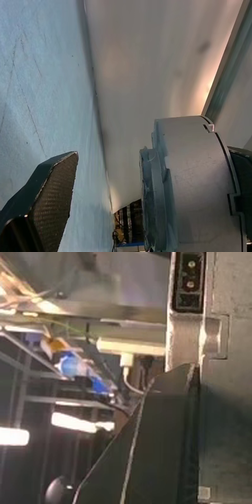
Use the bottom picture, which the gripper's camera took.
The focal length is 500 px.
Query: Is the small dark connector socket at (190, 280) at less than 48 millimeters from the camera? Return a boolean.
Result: False
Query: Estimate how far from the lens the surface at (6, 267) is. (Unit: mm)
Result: 837 millimeters.
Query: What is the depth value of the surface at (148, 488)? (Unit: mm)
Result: 68 millimeters.
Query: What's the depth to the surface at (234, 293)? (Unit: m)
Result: 0.088 meters.
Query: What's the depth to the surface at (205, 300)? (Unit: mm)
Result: 90 millimeters.
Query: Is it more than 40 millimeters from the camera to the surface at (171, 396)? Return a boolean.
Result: True
